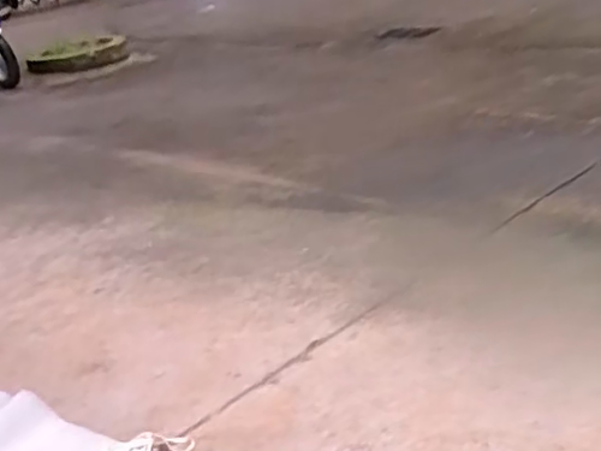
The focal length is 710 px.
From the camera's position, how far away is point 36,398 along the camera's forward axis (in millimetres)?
1321

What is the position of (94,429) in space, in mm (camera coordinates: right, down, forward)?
(-365, 363, 1255)

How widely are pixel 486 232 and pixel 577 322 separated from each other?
0.537 m

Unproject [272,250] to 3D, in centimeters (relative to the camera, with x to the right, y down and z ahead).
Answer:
(-7.6, 6.9, 192.6)

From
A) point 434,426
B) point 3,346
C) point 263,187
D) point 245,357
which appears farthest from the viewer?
point 263,187

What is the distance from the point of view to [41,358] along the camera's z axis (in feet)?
5.088

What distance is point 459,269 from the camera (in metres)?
1.631

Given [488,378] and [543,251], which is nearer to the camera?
[488,378]

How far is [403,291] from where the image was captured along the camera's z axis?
61.87 inches

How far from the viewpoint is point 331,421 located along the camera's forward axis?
3.963 feet

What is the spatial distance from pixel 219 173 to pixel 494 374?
5.854 feet

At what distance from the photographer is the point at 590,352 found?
126.1cm

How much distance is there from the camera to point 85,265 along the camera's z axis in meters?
2.011

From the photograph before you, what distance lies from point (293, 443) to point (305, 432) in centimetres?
2.8

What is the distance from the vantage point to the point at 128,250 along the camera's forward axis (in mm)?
2051

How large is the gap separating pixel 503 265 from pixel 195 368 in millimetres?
753

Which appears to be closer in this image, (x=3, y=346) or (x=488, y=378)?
(x=488, y=378)

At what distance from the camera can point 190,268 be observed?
1954mm

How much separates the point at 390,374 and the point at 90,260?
105.6 centimetres

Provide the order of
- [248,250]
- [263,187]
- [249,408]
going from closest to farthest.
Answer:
[249,408] < [248,250] < [263,187]

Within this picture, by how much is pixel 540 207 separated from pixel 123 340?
118.6 centimetres

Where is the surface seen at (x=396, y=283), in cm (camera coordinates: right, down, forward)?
(21.8, 13.2, 160.5)

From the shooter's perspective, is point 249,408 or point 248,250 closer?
point 249,408
